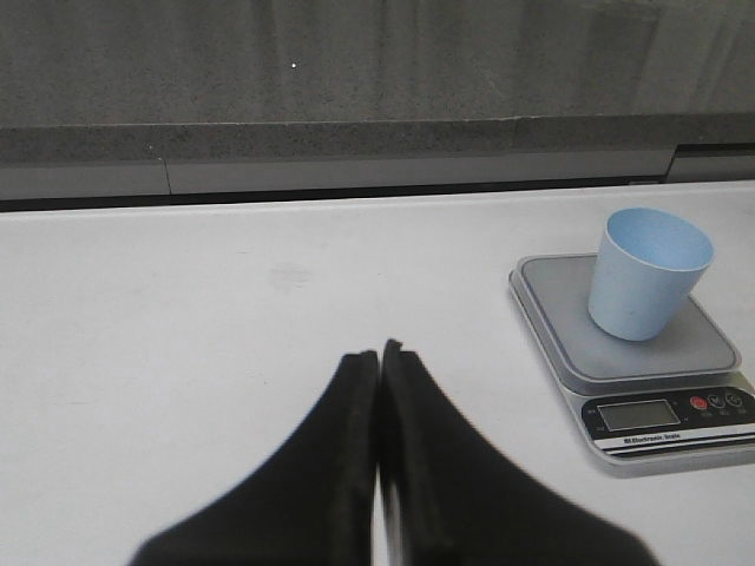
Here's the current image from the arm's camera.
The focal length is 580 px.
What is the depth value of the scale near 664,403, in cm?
42.5
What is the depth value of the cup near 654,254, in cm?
45.0
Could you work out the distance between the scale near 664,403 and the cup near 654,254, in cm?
11.2
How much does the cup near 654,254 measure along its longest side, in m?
0.101
